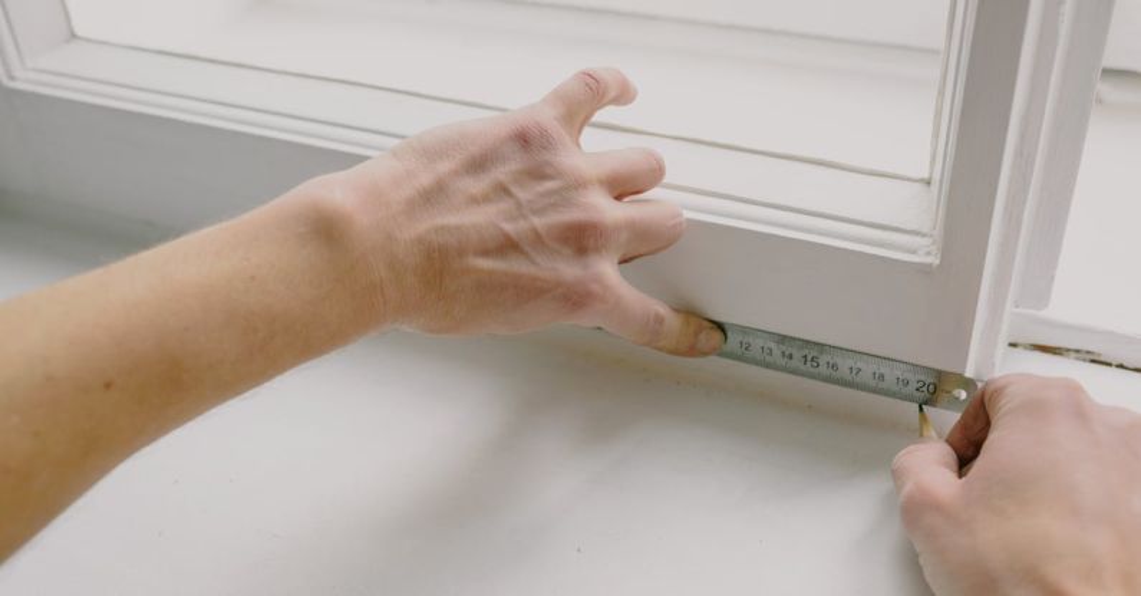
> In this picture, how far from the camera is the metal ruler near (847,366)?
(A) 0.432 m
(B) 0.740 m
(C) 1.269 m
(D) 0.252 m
B
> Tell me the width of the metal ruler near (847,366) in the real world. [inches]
0.6 in
